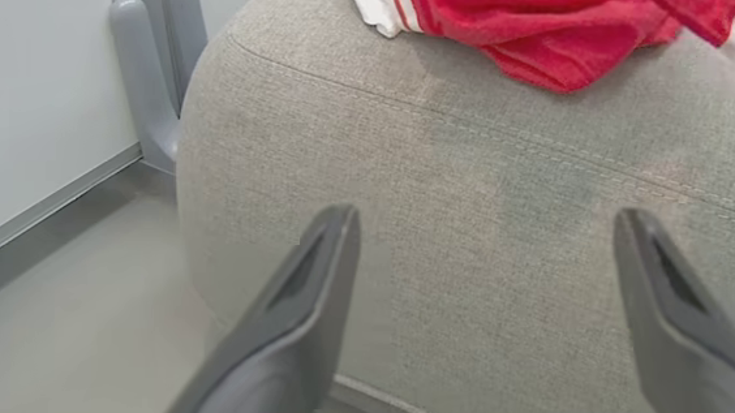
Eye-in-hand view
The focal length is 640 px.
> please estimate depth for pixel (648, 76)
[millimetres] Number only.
329
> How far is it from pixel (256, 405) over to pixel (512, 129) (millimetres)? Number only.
275
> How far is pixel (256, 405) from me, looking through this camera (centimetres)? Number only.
7.5
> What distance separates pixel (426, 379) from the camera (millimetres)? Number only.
410
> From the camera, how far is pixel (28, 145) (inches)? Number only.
24.6
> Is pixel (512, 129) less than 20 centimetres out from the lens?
No.
